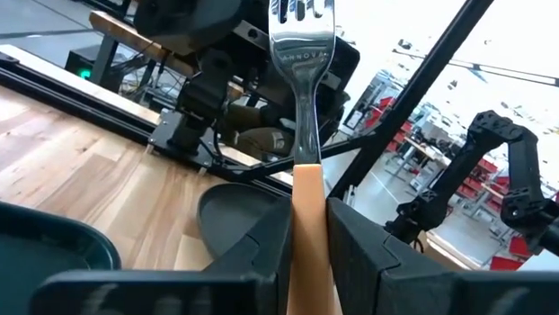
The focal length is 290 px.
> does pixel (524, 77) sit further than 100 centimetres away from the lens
yes
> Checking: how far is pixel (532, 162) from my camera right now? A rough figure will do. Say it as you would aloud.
fifty-five centimetres
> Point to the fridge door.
not in this picture
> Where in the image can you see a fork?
(303, 51)
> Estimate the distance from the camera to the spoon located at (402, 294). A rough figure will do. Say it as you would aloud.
can't see any spoon
